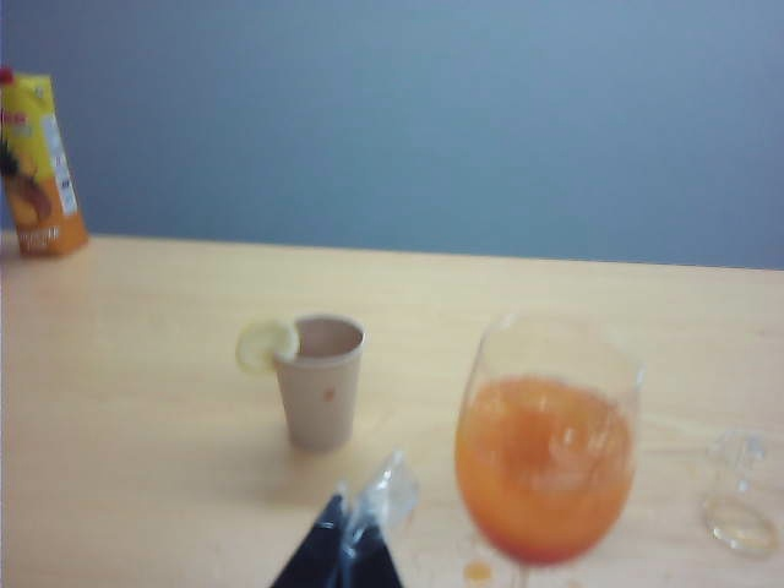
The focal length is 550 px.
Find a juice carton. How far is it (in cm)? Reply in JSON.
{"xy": [39, 165], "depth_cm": 73.6}
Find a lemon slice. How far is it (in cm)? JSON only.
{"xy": [266, 347], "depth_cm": 41.5}
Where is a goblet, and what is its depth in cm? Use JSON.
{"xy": [548, 447], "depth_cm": 22.7}
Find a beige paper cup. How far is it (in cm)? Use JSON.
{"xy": [321, 381], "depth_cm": 41.6}
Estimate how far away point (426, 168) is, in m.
0.88
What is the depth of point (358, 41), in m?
0.81
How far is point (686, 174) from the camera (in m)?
0.84
